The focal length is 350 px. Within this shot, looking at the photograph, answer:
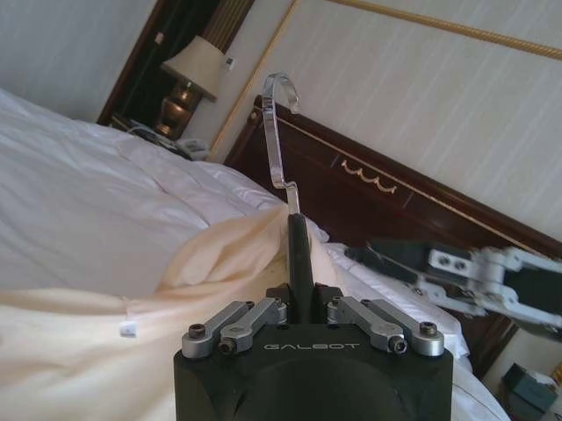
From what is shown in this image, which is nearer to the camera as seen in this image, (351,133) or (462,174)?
(462,174)

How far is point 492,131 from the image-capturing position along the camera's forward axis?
1.710m

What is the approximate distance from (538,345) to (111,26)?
385.6 centimetres

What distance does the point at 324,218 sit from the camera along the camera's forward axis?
201.3 centimetres

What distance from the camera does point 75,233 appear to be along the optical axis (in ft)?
1.881

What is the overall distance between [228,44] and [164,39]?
41.76 inches

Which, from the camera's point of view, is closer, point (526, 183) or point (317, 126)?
point (526, 183)

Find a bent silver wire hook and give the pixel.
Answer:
(273, 140)

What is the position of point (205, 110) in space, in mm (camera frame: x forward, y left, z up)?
(2689, 600, 816)

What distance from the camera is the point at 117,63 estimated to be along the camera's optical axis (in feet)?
10.826

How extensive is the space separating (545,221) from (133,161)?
5.827 ft

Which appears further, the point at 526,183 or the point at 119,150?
the point at 526,183

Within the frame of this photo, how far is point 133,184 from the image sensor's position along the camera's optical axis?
1.019 metres

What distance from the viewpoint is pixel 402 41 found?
2.007m

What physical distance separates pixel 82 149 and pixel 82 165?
14.4 cm

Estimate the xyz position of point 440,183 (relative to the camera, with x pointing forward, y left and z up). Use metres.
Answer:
(1.741, -0.795, 0.160)

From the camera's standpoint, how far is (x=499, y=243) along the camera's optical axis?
5.176 feet

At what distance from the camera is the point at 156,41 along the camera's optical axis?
3321 millimetres
